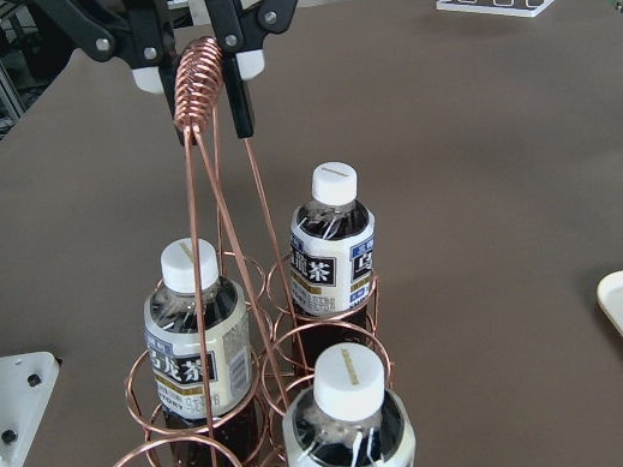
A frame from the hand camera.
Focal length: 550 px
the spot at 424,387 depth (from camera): 48.2 cm.
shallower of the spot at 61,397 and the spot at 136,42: The spot at 136,42.
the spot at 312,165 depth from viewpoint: 79.8 cm.
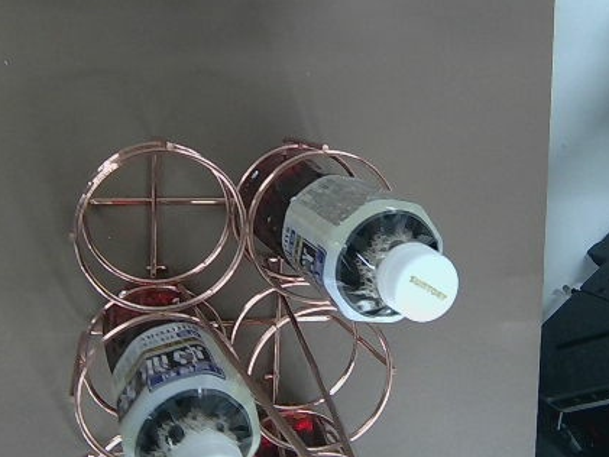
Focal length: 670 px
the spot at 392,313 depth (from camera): 29.9 cm.
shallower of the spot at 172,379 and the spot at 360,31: The spot at 172,379.
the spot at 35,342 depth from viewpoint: 45.0 cm.
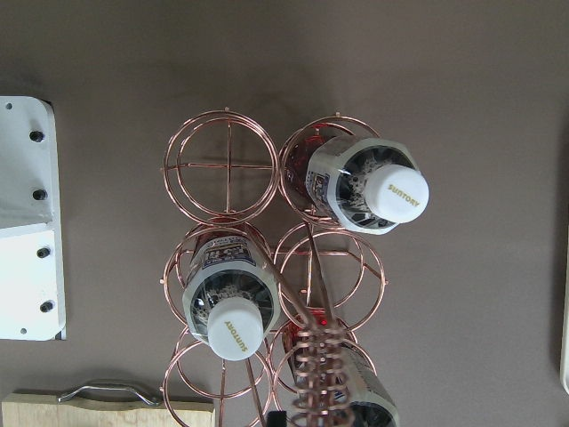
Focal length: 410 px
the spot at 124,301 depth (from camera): 45.5 cm.
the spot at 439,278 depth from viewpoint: 44.4 cm.
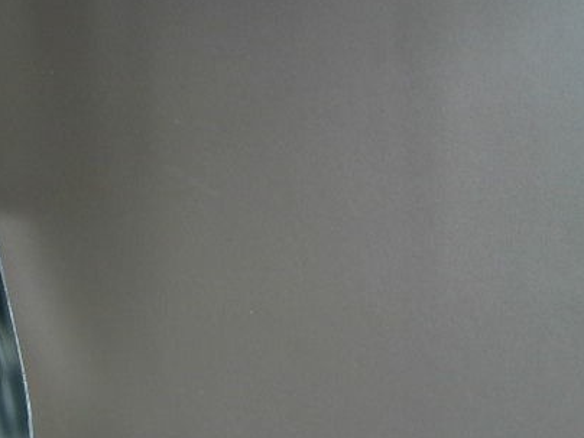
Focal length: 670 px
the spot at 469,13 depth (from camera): 29.0 cm.
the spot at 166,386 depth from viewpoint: 28.4 cm.
